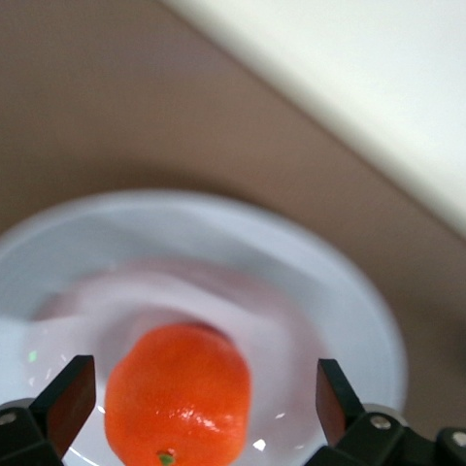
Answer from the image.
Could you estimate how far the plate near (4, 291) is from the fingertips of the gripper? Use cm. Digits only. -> 11
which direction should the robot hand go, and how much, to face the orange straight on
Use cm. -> left 1; down 0
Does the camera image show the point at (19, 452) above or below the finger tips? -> below
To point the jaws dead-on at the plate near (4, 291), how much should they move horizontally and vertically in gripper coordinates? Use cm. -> left 10; up 3
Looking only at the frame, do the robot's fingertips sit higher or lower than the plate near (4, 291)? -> lower
